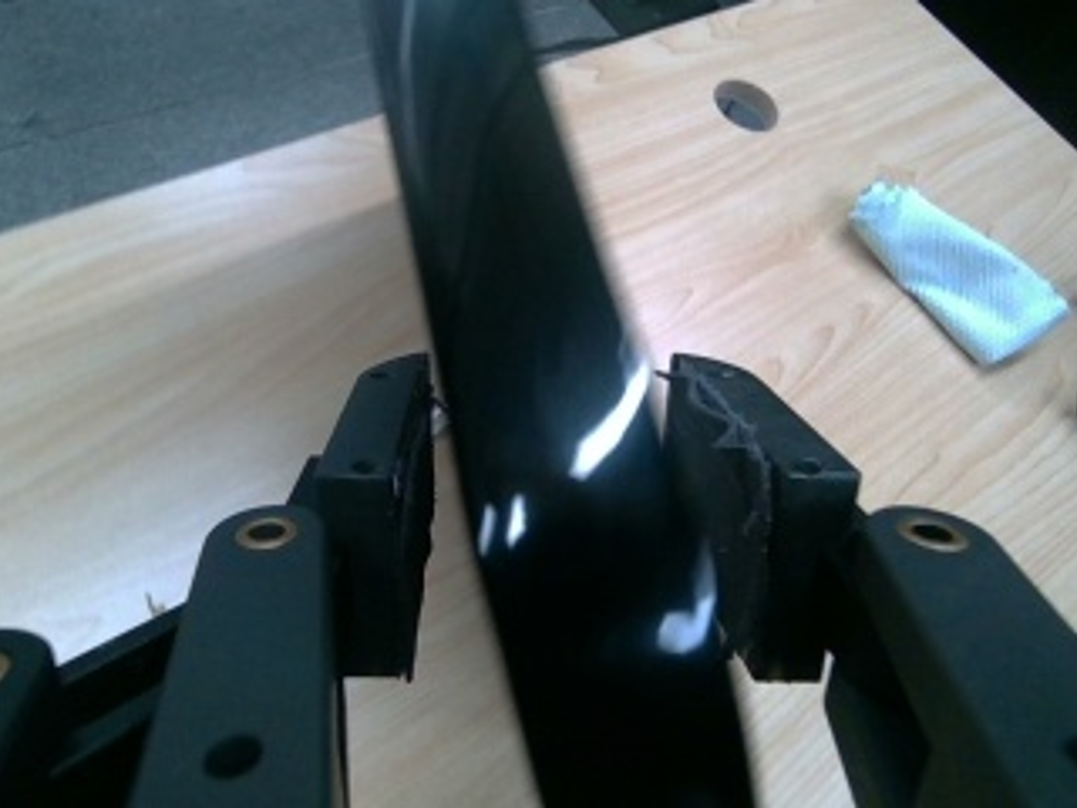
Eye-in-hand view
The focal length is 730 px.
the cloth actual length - 13.4 centimetres
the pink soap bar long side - Not visible
